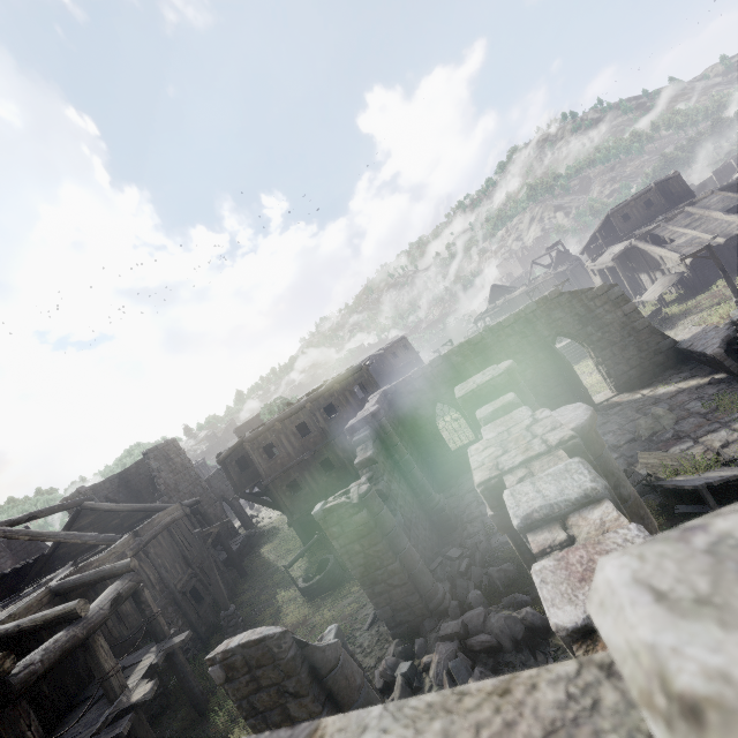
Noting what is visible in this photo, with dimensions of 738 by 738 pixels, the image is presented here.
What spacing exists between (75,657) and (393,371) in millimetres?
41247

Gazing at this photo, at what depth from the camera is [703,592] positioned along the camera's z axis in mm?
241

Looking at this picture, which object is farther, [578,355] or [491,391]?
[578,355]

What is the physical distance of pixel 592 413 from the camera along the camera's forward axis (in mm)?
4500

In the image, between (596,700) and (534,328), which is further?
(534,328)

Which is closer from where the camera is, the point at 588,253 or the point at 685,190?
the point at 685,190

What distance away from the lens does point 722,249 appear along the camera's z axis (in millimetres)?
28750

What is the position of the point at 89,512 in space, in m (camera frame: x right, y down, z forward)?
(-15.40, 7.91, 20.33)

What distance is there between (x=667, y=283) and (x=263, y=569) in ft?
123

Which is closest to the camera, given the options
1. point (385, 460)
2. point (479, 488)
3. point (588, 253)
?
point (479, 488)

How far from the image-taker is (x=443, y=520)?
50.2 feet

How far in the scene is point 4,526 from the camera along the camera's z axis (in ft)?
52.7

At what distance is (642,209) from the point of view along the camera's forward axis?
42.1m

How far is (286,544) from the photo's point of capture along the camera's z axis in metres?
25.0

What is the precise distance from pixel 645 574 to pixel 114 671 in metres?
13.5

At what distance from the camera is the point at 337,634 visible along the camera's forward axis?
255 inches

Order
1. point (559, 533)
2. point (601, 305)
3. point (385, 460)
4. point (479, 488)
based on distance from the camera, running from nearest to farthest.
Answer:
point (559, 533)
point (479, 488)
point (385, 460)
point (601, 305)

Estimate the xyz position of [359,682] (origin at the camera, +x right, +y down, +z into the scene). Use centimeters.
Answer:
(-16, 499, 589)

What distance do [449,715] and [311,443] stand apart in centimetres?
2392

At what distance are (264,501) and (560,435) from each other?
2381 cm

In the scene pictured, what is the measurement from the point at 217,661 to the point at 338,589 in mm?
11856

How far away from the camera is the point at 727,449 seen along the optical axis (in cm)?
1093

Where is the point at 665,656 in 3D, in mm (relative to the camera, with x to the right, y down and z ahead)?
(179, 174, 223)
